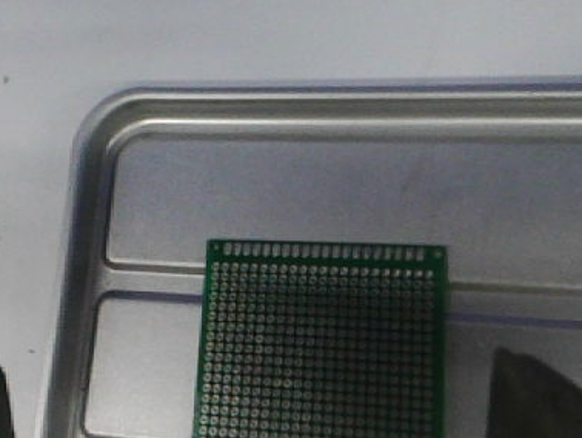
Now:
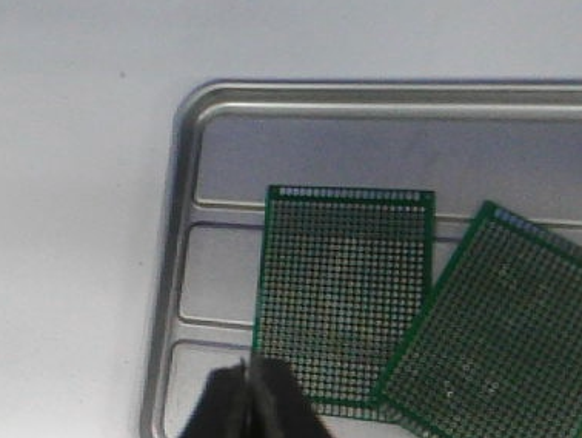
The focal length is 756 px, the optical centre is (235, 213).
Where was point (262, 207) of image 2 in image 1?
[201, 270]
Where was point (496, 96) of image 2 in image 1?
[533, 106]
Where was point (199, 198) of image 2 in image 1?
[112, 256]
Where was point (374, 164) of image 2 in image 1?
[359, 206]
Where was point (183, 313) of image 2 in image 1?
[91, 427]
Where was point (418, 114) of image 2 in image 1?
[419, 133]
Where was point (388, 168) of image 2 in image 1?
[379, 213]
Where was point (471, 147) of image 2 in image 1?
[498, 181]
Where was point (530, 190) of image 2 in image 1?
out of view
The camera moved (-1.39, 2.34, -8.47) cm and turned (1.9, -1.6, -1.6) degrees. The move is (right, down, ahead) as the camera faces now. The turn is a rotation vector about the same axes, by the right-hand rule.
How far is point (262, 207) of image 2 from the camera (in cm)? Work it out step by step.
Match in image 1: (201, 270)
Lens distortion: small
With the camera's turn undone = (201, 270) rotated by (-1.9, 1.6, 1.6) degrees = (220, 295)
Shift in y = 295 - 207 = 88 px
Pixels from centre = 295 - 213 = 82 px
Depth = (focal length * move down - pixels from centre * move ahead) / shift = (756 * 2.34 - 82 * (-8.47)) / 88 = (1769.04 - (-694.54)) / 88 = 2463.58 / 88 = 28.0 cm
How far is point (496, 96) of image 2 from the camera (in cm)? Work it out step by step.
Match in image 1: (533, 106)
Lens distortion: small
With the camera's turn undone = (533, 106) rotated by (-1.9, 1.6, 1.6) degrees = (559, 139)
Shift in x = 559 - 496 = 63 px
Pixels from centre = 559 - 235 = 324 px
Depth = (focal length * move right - pixels from centre * move ahead) / shift = (756 * (-1.39) - 324 * (-8.47)) / 63 = (-1050.84 - (-2744.28)) / 63 = 1693.44 / 63 = 26.9 cm
